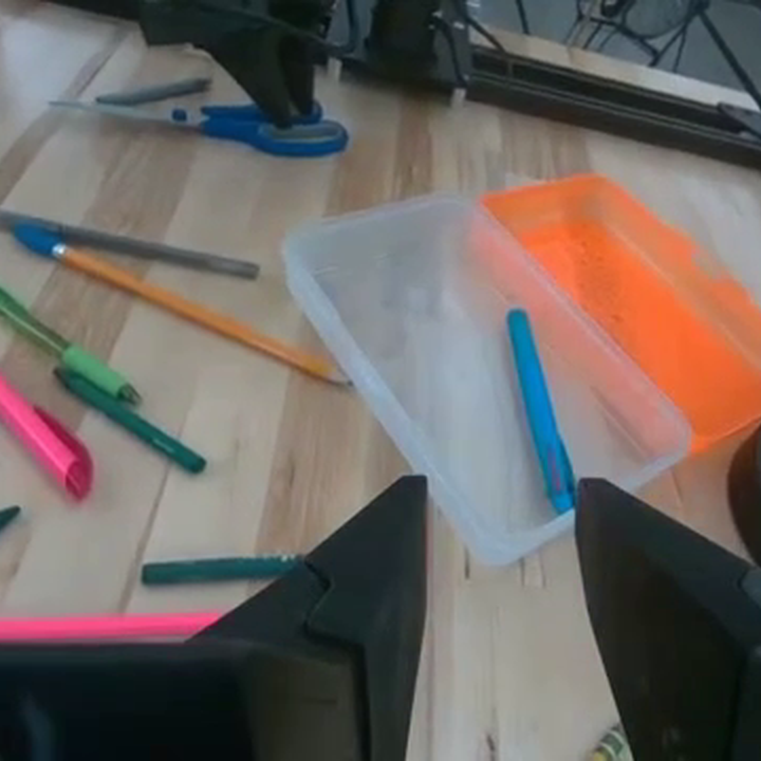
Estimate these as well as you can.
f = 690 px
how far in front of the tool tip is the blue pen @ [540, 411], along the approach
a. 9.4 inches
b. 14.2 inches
a

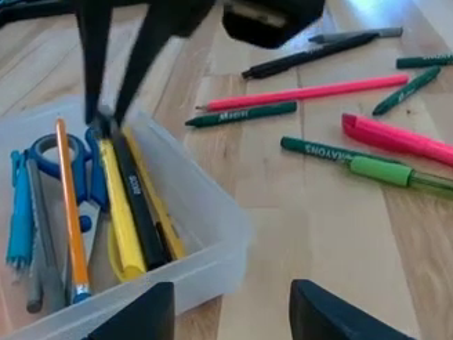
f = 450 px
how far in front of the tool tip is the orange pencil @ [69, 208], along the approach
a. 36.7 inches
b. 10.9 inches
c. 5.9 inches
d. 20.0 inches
c

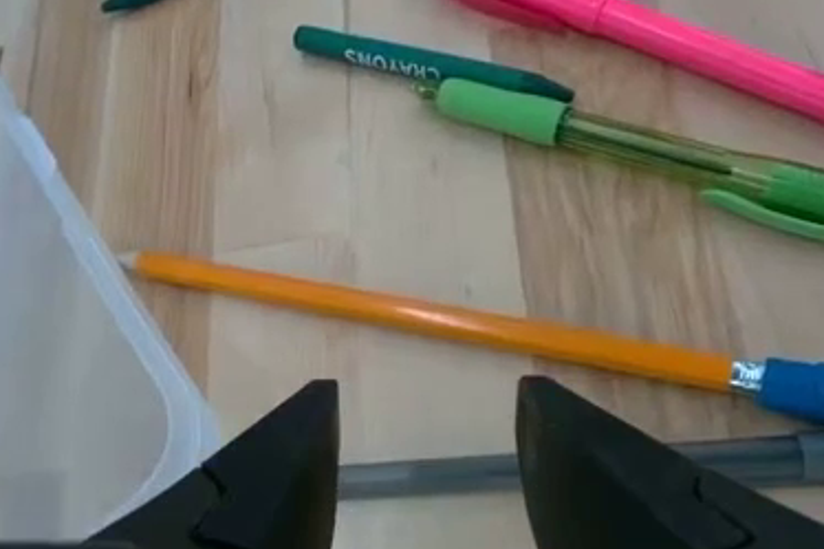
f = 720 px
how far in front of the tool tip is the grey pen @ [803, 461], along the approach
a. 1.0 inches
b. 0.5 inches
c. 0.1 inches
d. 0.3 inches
a

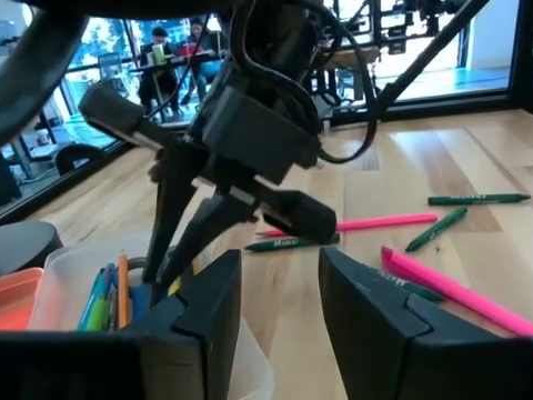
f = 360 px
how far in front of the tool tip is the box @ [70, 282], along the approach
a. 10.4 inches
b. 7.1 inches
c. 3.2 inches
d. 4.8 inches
b

